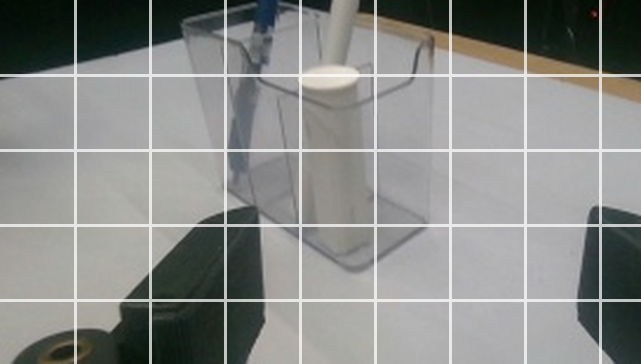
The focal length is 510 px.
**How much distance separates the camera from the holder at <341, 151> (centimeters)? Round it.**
21

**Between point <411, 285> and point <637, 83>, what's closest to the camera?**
point <411, 285>

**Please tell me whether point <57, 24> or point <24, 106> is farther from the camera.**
point <57, 24>

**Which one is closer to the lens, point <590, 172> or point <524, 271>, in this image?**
point <524, 271>

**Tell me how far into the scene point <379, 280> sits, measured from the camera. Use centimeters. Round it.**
24

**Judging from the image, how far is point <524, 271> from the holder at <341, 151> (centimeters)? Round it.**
11

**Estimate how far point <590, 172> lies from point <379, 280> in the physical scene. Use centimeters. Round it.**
16

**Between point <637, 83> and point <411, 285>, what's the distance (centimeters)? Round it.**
38

